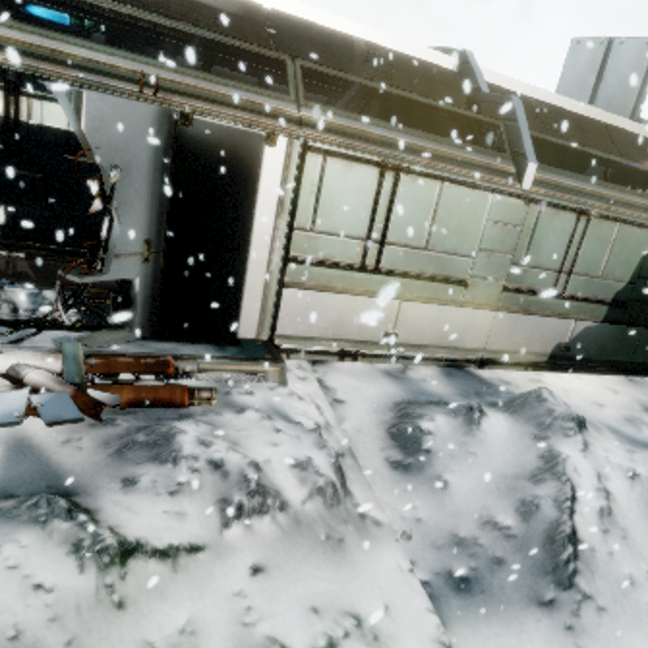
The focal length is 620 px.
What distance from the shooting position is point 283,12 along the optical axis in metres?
10.2

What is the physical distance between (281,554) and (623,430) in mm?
6161

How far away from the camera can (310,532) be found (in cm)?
563

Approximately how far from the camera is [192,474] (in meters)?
5.45

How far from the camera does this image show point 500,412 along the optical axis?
8109 millimetres

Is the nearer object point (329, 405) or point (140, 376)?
point (140, 376)

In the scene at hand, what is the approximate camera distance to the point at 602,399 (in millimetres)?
10171

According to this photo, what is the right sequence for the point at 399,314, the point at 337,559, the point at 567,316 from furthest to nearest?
the point at 567,316
the point at 399,314
the point at 337,559

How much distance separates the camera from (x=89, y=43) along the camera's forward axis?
24.9 ft

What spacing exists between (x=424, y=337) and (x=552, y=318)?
251cm

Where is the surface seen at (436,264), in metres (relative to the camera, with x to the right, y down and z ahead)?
(1.71, -0.87, 9.24)

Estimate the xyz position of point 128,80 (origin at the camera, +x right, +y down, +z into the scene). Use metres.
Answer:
(-2.09, -2.65, 7.58)

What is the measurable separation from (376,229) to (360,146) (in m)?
1.09

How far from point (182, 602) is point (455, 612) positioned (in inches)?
101

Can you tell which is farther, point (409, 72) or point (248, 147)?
point (409, 72)

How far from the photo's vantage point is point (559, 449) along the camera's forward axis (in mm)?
7402

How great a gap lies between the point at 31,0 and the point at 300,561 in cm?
1146

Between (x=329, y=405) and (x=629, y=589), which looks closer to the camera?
(x=629, y=589)

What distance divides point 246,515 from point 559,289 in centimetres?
711

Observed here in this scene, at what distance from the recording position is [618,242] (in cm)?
1029

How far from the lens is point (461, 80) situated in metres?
11.3

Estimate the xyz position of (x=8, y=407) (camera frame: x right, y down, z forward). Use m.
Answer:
(-2.86, 0.81, 6.10)

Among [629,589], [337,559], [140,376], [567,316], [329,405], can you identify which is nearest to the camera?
[337,559]
